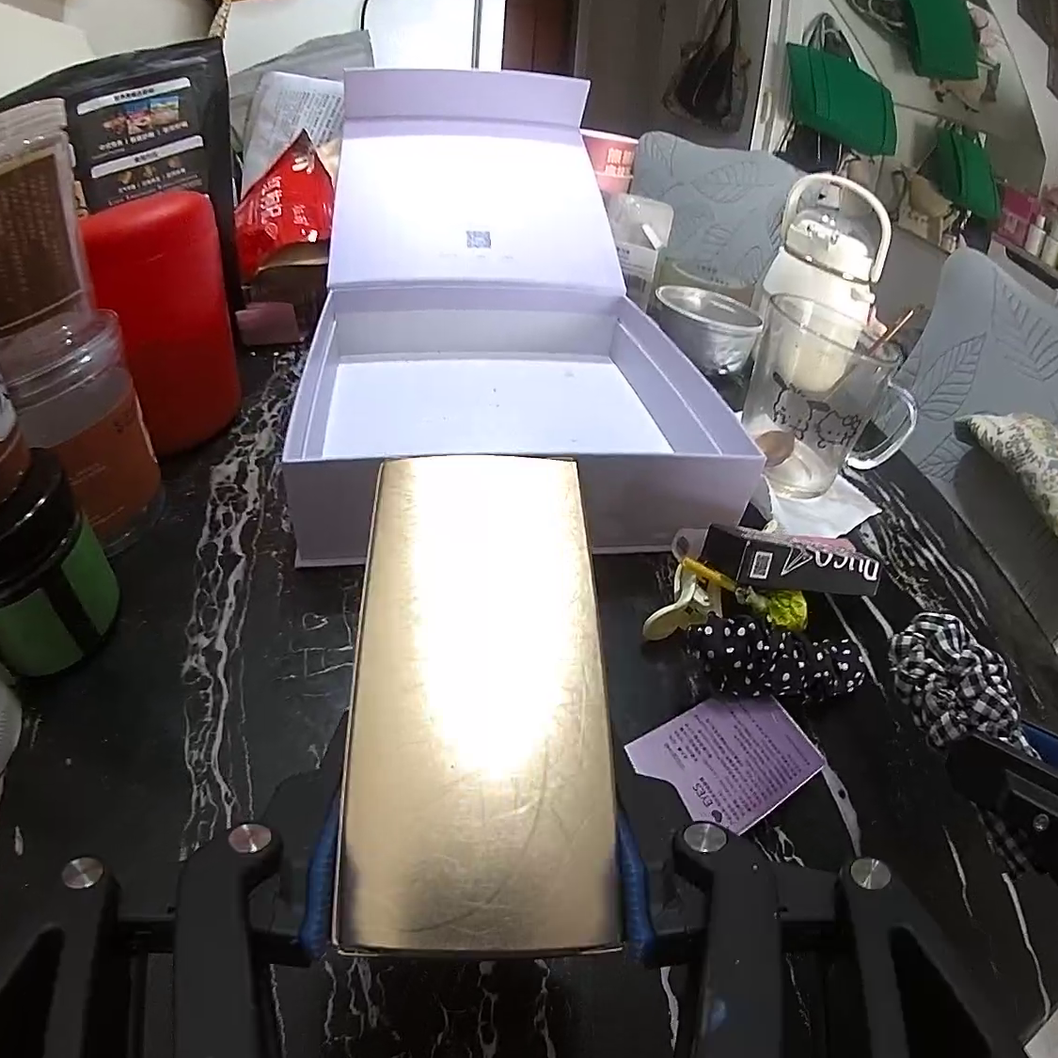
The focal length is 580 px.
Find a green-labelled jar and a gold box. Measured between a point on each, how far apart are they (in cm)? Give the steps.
Green-labelled jar: pixel (31, 575), depth ≈ 17.3 cm
Gold box: pixel (475, 843), depth ≈ 8.2 cm
Difference in the image plane ≈ 17.2 cm
Depth difference = 17.3 - 8.2 = 9.1 cm
Total distance = √(difference in the image plane² + depth difference²) = √(17.2² + 9.1²) = 19.5 cm
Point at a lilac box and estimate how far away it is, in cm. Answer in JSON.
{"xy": [481, 324], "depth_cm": 39.8}
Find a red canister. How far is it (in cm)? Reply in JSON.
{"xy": [151, 252], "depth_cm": 23.1}
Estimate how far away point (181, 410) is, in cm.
30.1
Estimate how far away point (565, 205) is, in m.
0.398
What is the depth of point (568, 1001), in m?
0.141
